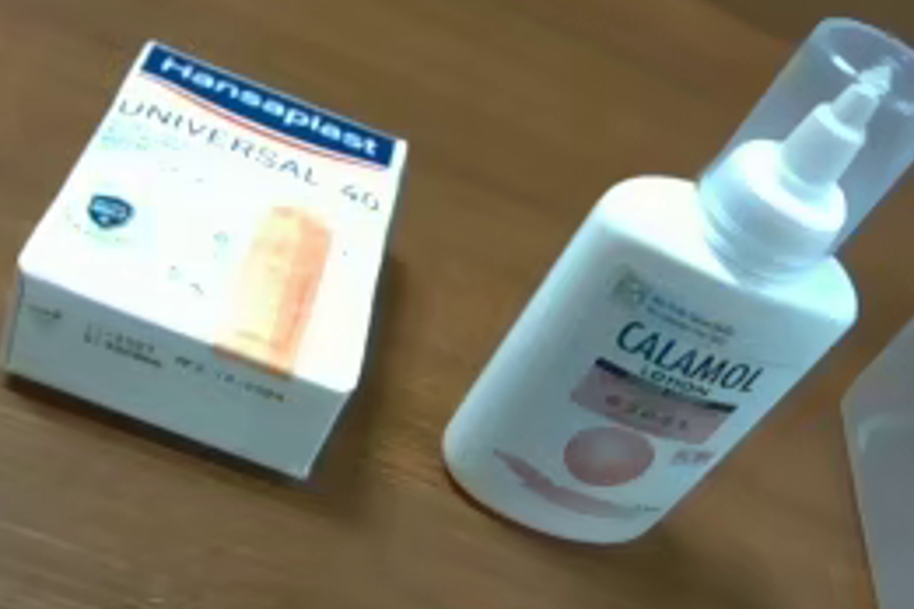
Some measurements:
### What is the depth value of the Calamol bottle, in mm? A rough figure will do.
244

### Estimate the white Hansaplast box's real width, not how big it looks in the image. [mm] A rough figure will do.
78

### Estimate the distance from the camera to the white Hansaplast box. [mm] A rough figure will do.
269

